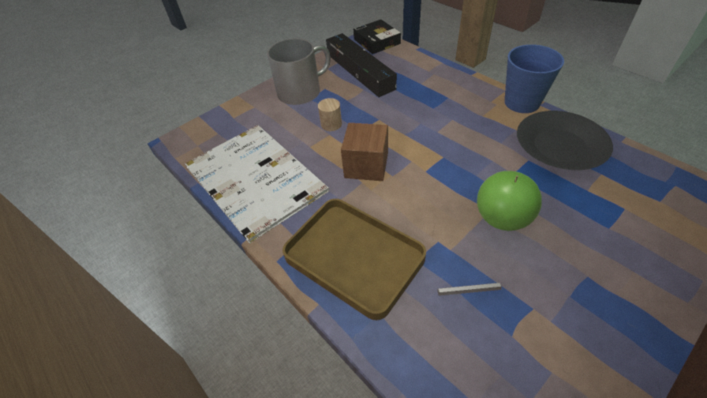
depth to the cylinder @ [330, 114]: 695mm
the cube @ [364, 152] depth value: 592mm
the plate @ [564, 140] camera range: 663mm
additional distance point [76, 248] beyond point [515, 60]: 757mm
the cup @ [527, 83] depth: 666mm
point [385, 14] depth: 2491mm
